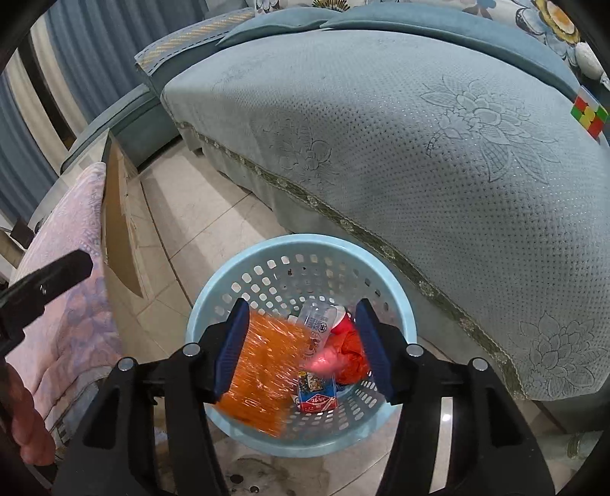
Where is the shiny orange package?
The shiny orange package is in the light blue basket.
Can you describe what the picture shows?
A black two-fingered gripper is held above a light blue perforated basket containing an orange package and other small items, on a tiled floor next to a sofa with a floral-patterned cover.
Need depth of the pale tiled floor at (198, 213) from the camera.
Roughly 784 millimeters.
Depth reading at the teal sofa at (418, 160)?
Roughly 186 millimeters.
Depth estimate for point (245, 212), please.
Roughly 725 millimeters.
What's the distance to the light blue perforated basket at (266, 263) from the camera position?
Roughly 334 millimeters.
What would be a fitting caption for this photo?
A gripper reaches over a plastic basket of colorful items beside a covered sofa.
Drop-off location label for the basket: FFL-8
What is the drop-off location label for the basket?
FFL-8
